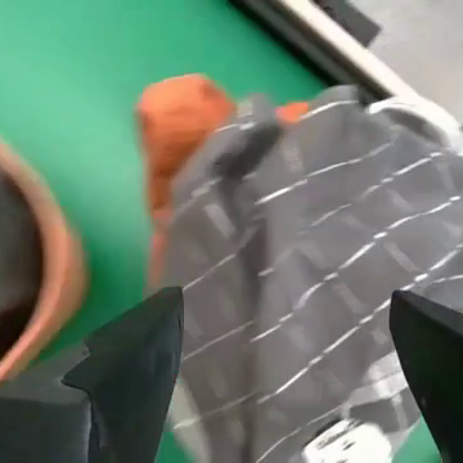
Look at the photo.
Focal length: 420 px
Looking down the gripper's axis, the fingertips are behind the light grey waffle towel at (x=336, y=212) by 0.109 m.
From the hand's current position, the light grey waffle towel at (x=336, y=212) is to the right.
